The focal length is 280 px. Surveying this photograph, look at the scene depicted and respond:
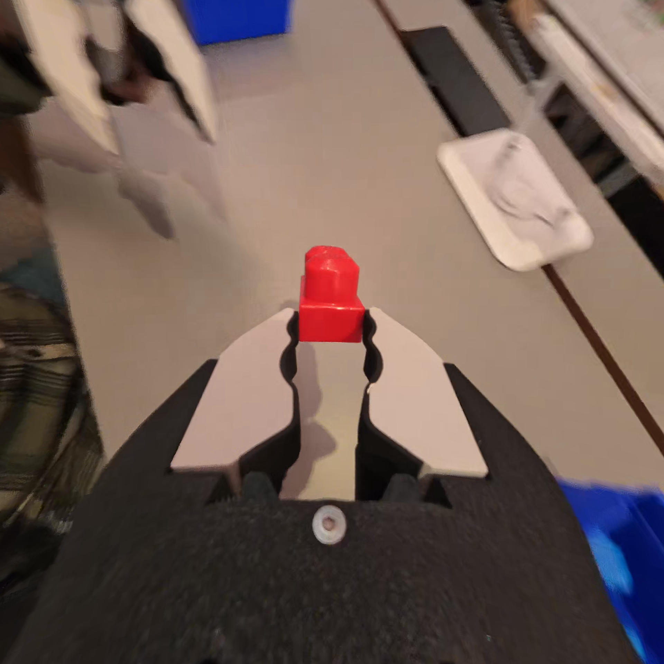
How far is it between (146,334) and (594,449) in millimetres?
546

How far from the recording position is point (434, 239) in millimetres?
391

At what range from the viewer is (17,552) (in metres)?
0.36

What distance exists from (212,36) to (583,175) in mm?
626

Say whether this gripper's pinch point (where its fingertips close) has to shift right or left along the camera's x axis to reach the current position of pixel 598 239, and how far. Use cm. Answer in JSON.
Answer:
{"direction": "right", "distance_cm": 40.5}

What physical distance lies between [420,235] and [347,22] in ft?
1.40

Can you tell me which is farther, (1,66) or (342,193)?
(342,193)

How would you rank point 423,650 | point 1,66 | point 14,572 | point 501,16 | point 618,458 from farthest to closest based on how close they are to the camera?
1. point 501,16
2. point 14,572
3. point 618,458
4. point 1,66
5. point 423,650

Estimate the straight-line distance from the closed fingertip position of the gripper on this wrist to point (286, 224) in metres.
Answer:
0.27

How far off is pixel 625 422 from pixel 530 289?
200mm

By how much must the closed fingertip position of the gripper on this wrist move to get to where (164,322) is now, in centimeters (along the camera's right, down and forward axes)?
(-19.2, -0.2, 17.7)

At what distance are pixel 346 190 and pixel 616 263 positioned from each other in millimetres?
416

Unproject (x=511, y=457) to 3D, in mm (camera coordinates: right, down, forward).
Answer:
(42, 29, 65)

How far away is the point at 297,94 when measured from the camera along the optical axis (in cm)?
43.1

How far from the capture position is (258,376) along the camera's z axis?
86 millimetres

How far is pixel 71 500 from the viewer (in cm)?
37.7

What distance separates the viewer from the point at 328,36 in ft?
1.55

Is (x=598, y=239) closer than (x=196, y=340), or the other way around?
(x=196, y=340)

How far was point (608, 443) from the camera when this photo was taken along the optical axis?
341 millimetres

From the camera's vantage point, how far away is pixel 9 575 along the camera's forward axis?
14.56 inches

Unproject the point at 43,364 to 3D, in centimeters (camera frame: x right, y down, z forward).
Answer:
(-35.6, 4.0, 34.4)

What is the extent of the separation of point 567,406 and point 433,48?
0.62 m

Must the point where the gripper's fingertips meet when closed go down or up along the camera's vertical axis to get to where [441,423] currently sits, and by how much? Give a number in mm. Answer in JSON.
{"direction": "down", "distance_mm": 33}

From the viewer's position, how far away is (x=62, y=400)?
0.36 metres

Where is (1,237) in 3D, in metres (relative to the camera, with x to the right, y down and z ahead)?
(-1.283, -0.367, 1.082)

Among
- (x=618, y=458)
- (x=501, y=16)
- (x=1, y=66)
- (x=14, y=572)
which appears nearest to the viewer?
(x=1, y=66)

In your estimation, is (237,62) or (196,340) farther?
(237,62)
